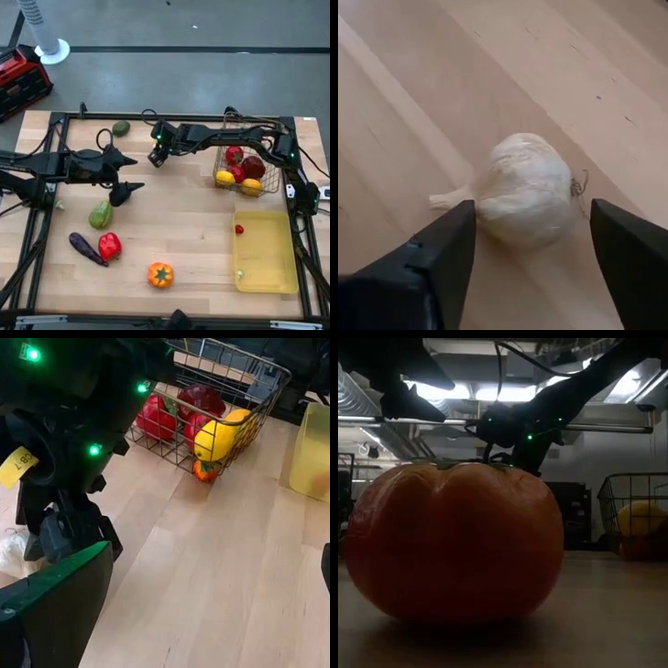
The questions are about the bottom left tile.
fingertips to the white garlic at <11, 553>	24.8 cm
